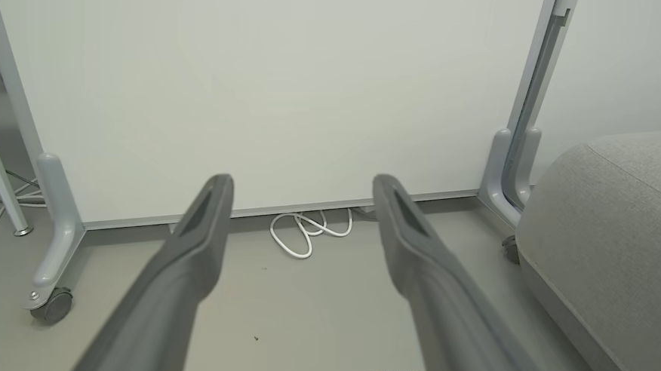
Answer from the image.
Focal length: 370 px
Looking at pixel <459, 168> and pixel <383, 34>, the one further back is pixel <459, 168>.
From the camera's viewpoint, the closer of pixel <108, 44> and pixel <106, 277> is pixel <108, 44>.
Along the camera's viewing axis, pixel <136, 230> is 85.3 cm out.
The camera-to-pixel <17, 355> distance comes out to 58.1 cm.
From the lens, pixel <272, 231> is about 86.6 cm away.
